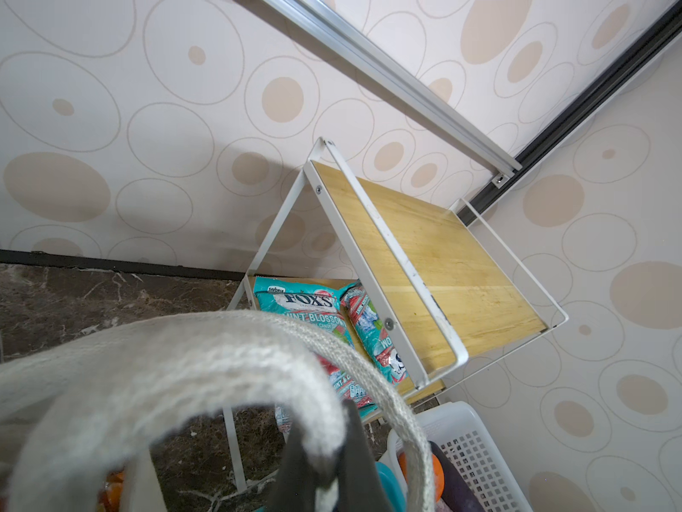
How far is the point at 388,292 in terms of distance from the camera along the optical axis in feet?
0.670

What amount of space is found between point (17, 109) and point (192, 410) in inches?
16.65

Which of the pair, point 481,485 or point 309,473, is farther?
point 481,485

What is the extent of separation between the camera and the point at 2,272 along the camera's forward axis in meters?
0.338

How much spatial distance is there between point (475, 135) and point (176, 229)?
0.542 meters

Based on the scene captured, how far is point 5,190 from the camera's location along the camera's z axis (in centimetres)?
32.8

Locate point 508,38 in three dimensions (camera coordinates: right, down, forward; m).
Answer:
(0.246, -0.302, 0.442)

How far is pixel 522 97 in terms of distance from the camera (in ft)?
1.782

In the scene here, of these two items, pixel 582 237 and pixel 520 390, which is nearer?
pixel 582 237

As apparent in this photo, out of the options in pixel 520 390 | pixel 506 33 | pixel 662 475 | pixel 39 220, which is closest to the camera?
pixel 39 220

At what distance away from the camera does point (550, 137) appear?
0.623m

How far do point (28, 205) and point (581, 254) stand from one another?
0.909 metres

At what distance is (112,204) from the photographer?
39.7 centimetres

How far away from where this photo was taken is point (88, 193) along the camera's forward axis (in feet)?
1.221

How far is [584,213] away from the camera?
1.930 feet

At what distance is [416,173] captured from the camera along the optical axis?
0.591 metres

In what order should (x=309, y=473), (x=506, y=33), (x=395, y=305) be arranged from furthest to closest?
1. (x=506, y=33)
2. (x=395, y=305)
3. (x=309, y=473)

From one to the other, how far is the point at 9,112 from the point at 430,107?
520mm

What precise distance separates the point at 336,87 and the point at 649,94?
1.868 ft

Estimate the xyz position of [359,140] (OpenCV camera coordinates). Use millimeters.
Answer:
(30, -180, 483)

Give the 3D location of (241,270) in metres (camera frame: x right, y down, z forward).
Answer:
(-0.217, 0.029, 0.609)

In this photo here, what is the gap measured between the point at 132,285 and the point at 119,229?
0.085 metres

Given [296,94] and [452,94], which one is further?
[452,94]
